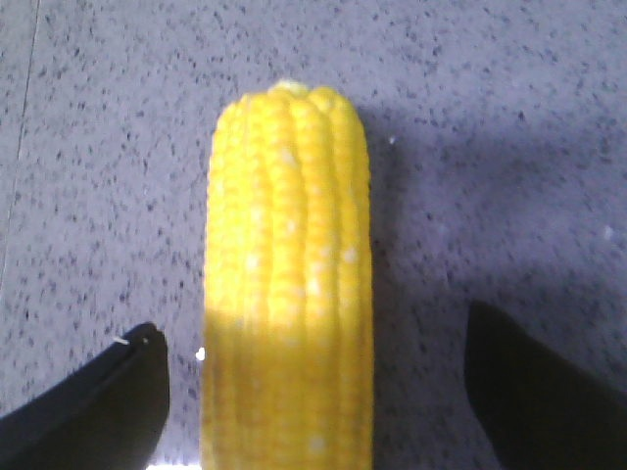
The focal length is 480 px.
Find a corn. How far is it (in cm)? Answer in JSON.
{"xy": [288, 367], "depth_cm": 12.3}
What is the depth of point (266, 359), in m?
0.123
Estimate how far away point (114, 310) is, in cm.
17.9
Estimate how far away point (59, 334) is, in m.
0.179
